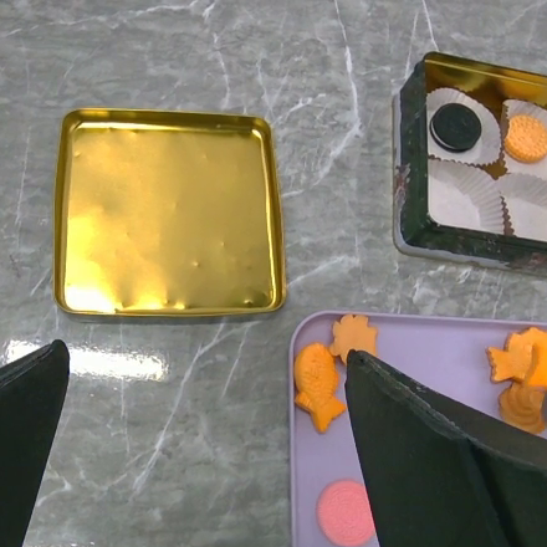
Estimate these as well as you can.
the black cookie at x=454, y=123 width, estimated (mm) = 45
